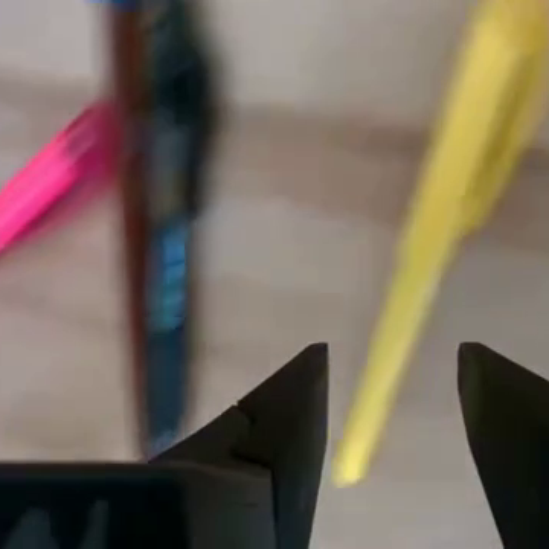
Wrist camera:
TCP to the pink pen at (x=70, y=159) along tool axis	0.03 m.
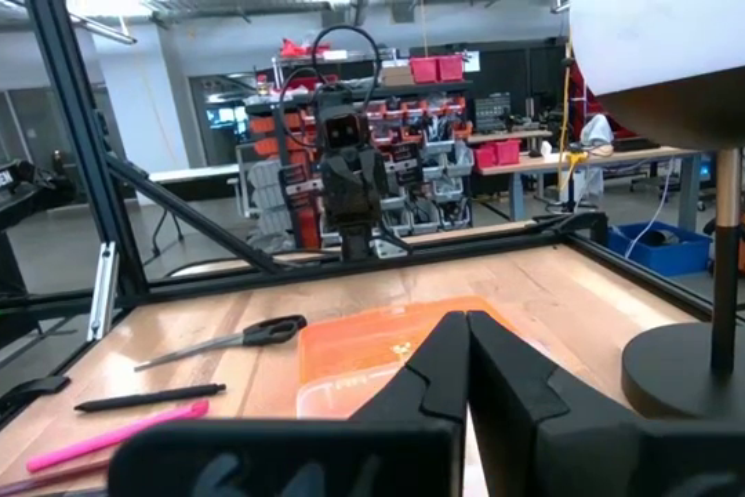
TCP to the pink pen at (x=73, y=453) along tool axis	0.19 m.
